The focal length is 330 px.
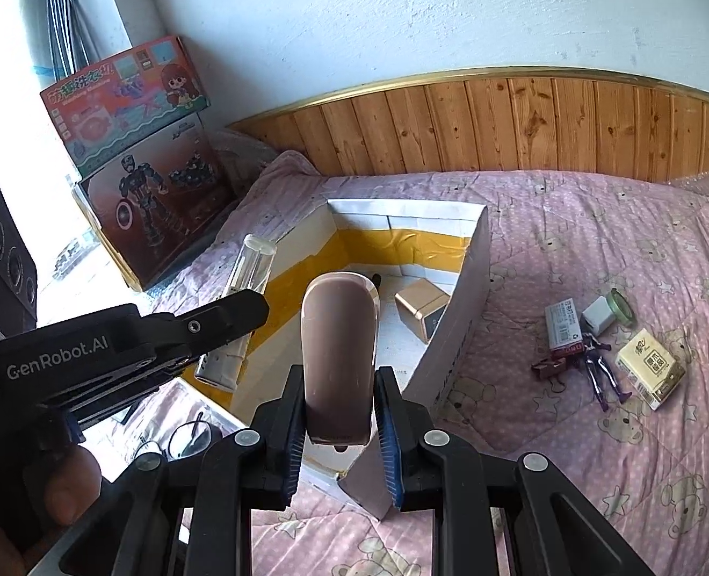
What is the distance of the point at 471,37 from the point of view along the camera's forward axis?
19.09 inches

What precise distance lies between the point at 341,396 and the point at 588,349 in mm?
304

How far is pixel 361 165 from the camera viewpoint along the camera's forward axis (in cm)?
81.8

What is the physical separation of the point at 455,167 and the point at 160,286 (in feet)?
2.48

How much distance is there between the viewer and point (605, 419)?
0.23m

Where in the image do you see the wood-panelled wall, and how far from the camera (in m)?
[529, 124], 0.553 m

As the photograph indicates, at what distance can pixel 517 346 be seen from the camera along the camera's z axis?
12.89 inches

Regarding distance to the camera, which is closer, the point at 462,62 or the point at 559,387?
the point at 559,387

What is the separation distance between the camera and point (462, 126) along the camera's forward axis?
629mm

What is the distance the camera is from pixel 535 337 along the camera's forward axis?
329mm

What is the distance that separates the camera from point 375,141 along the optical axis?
752mm

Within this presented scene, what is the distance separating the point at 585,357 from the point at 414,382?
21.5 cm

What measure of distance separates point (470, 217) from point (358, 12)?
56.2cm

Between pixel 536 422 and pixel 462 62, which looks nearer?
pixel 536 422

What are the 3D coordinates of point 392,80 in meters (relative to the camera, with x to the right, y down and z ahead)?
(0.088, -0.458, 0.627)

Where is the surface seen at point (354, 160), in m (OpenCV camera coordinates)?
(0.003, -0.332, 0.817)

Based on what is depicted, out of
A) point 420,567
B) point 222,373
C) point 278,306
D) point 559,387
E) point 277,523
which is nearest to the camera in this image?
point 222,373

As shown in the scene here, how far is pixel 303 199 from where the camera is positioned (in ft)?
2.65
